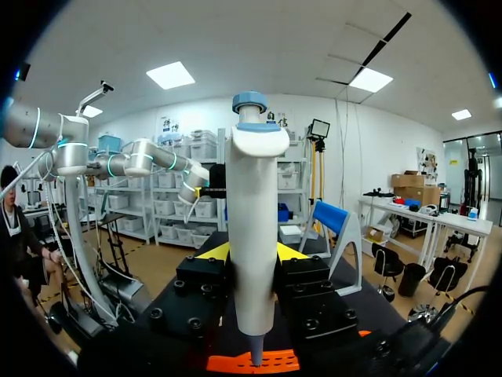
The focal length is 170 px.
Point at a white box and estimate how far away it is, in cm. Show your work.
Location: (206, 207)
Opposite edges: (194, 208), (216, 208)
Apparent size = 216 - 194 = 22 px
Real size ≈ 31.3 cm
Distance = focal length × real size / apparent size = 170 × 31.3 / 22 = 241.9 cm
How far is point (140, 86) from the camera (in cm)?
189.3
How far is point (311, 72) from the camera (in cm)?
191.2
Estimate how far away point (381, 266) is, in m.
0.909
